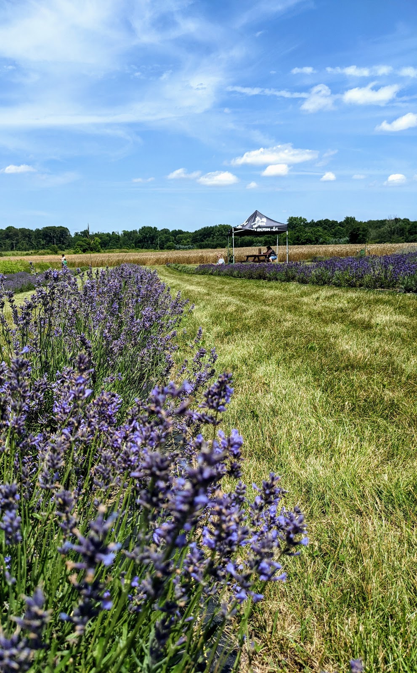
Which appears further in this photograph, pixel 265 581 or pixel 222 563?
pixel 265 581

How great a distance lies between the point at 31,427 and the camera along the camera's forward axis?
2277 millimetres

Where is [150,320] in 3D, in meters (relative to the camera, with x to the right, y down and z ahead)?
(-0.56, -0.16, 3.80)

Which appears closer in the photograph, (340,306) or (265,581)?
(265,581)

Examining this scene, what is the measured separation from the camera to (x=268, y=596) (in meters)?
1.55

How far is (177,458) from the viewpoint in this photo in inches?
46.9

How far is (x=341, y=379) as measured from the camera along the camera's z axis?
12.3ft

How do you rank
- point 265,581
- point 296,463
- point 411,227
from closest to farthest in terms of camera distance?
point 265,581 → point 296,463 → point 411,227

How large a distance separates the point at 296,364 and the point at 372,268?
302 inches

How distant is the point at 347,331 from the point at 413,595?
4.35 meters

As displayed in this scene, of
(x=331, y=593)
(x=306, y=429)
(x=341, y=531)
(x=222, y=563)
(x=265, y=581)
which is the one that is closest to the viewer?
(x=222, y=563)

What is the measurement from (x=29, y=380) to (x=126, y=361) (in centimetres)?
129

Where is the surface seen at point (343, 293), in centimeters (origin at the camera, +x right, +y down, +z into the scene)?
(313, -99, 916)

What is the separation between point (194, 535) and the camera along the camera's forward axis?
1618 millimetres

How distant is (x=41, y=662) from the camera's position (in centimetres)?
98

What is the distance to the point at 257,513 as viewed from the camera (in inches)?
41.3

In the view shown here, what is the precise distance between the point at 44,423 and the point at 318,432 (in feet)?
5.85

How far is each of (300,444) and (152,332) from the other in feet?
8.21

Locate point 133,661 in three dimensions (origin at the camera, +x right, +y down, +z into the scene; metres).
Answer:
(-0.20, 0.86, 1.05)

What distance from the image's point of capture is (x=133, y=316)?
4.27m

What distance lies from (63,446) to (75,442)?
0.31 meters

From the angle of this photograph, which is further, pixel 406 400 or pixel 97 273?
pixel 97 273

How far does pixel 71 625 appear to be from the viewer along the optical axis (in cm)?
108
